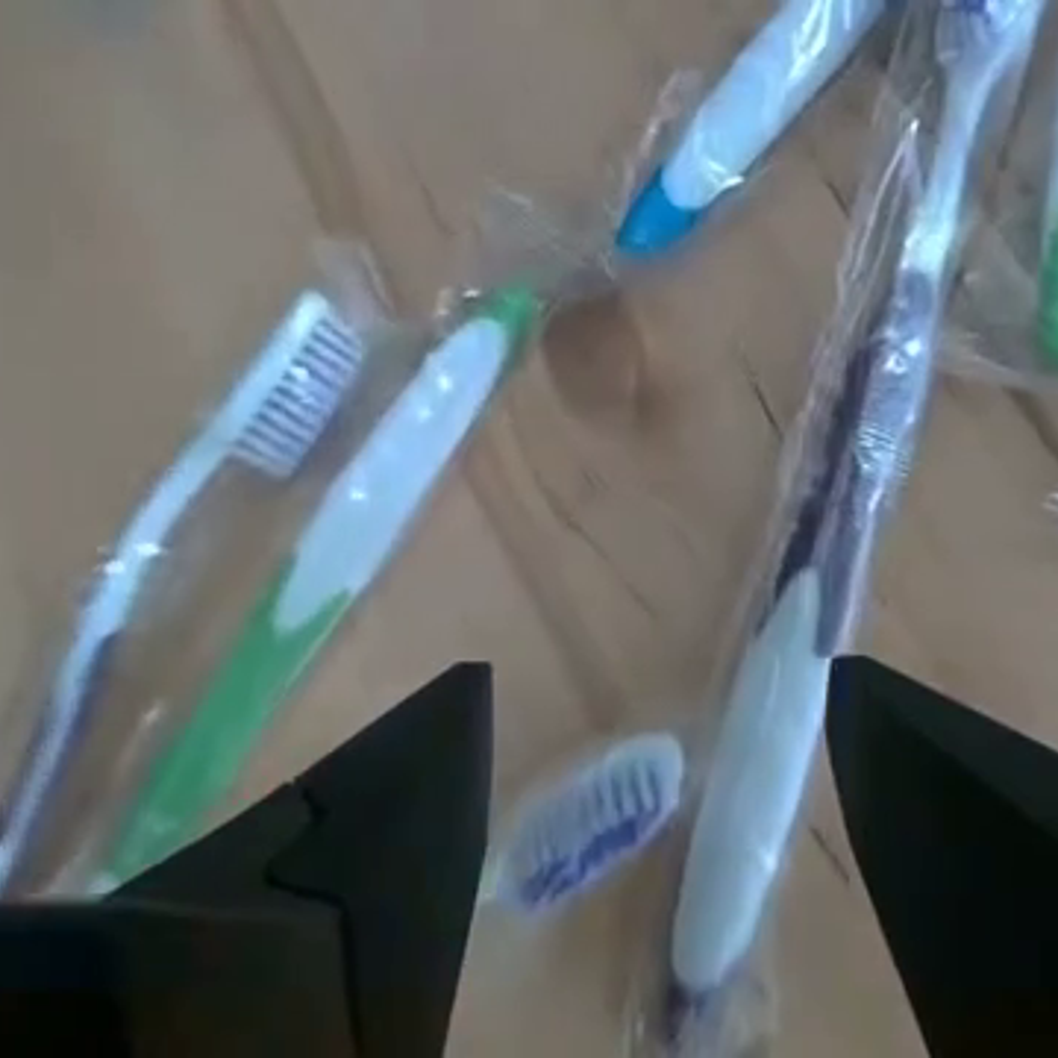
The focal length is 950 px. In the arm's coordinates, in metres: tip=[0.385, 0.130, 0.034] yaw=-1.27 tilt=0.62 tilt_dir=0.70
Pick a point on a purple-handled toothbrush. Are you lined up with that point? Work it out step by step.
Purple-handled toothbrush: at (794, 601)
Going straight down, the gripper lands at: (718, 696)
Error right in the picture ~ 0.011 m
Error up in the picture ~ 0.013 m
Picture right, in the arm's axes = (cos(yaw), sin(yaw)) = (cos(-1.27), sin(-1.27)) = (0.296, -0.955)
Picture up, in the arm's axes = (-sin(yaw), cos(yaw)) = (0.955, 0.296)
Move = error right * picture right + error up * picture up = 0.011 * (0.296, -0.955) + 0.013 * (0.955, 0.296) = (0.016, -0.007) m
Target = tip + move = (0.385, 0.130) + (0.016, -0.007) = (0.401, 0.123) m
Length of the move = sqrt(0.016**2 + (-0.007)**2) = 0.017 m
Lined up (within 0.02 m)? 0.017 < 0.02, so yes
